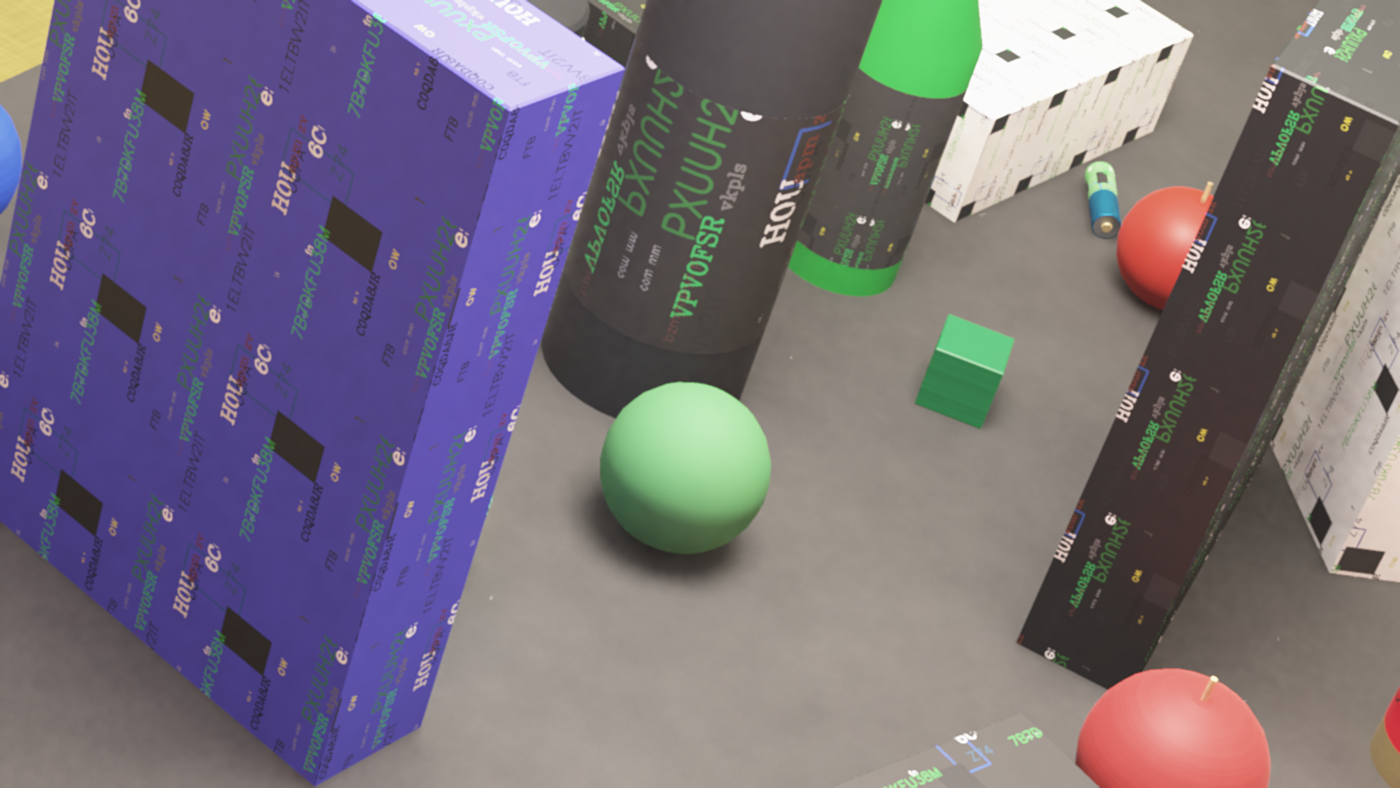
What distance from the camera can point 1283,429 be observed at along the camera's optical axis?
1.440m

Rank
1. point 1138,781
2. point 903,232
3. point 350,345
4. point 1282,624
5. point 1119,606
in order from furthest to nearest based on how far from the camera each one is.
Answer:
point 903,232 > point 1282,624 > point 1119,606 > point 1138,781 > point 350,345

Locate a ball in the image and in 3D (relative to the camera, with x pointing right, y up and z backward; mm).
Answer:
(685, 468), at (-6, -28, -1220)

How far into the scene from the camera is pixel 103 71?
3.458 ft

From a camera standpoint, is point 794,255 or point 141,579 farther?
point 794,255

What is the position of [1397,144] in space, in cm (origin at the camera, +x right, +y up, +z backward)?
(25.7, 9.2, -118.5)

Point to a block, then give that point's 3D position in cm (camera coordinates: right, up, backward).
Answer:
(964,371), at (11.4, 1.0, -138.2)

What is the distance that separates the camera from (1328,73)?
1133 mm

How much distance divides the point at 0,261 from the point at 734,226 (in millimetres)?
296

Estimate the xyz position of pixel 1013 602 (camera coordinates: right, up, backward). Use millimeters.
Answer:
(127, -84, -1301)

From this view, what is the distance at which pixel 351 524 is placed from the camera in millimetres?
1047

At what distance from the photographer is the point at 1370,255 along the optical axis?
138.4cm

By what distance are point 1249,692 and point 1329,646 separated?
60 millimetres

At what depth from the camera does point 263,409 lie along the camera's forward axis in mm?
1056

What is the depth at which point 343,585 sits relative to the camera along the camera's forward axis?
1059mm

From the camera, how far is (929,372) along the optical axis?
4.549 feet

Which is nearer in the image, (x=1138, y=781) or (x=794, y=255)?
(x=1138, y=781)

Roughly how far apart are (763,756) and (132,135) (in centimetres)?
32.7

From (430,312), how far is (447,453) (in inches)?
2.48
